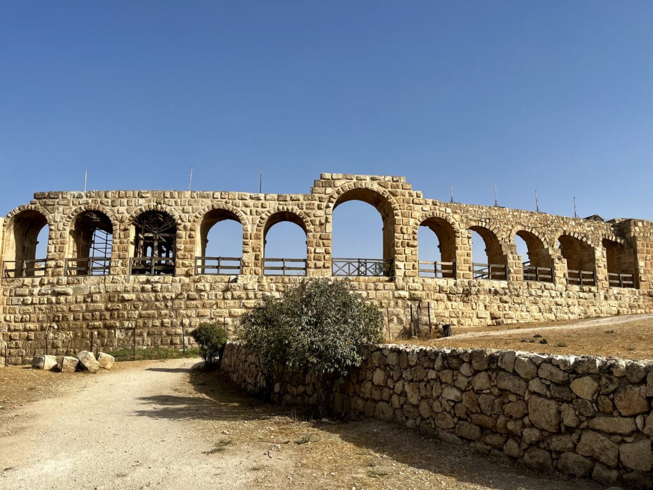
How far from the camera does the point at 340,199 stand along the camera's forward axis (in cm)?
2228

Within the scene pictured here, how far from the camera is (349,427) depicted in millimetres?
8273

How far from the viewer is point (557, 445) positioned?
5617 mm

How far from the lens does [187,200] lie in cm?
2122

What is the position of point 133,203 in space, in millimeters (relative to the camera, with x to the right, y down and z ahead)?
(-8179, -1771, 21141)

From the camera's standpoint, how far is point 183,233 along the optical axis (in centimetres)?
2089

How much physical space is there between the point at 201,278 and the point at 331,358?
12685mm

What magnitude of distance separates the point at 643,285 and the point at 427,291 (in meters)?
12.7

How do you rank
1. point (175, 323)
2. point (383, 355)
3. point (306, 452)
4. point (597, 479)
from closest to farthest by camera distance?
point (597, 479) → point (306, 452) → point (383, 355) → point (175, 323)

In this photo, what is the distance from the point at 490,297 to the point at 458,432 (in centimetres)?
1589

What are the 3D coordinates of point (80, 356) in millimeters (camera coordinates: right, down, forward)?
(-7457, 3375, 15125)

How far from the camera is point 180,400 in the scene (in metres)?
11.2

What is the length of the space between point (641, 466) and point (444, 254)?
19.1 m

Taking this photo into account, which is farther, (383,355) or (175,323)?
(175,323)

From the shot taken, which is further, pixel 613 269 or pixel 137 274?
pixel 613 269

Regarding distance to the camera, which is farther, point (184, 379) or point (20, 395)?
point (184, 379)

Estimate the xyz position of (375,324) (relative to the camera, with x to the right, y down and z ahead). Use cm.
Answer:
(94, 153, 963)

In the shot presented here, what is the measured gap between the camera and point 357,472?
5.98 m

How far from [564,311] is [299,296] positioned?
17.3 m

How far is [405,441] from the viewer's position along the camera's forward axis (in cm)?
720

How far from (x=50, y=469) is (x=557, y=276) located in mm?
22749

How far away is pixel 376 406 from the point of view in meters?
8.62

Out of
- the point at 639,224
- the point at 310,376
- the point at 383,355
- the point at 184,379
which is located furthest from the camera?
the point at 639,224
